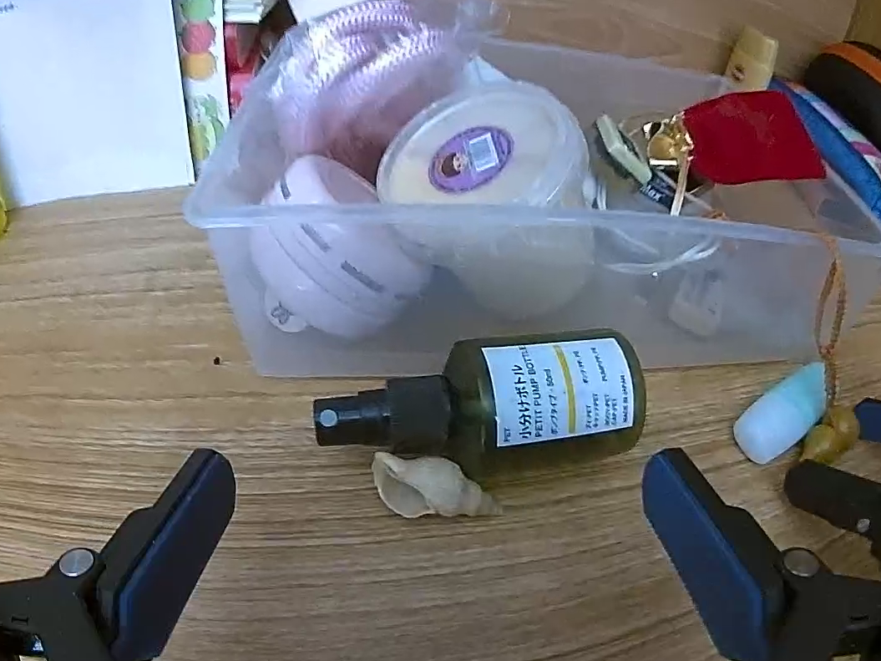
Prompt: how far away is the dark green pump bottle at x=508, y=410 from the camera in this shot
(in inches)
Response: ~5 in

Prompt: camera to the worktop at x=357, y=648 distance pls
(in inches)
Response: ~4 in

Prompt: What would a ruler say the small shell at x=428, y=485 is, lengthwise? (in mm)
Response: ~32 mm

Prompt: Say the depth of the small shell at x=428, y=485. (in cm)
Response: ~14 cm

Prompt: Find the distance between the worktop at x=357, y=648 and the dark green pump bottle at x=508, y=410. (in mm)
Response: ~76 mm

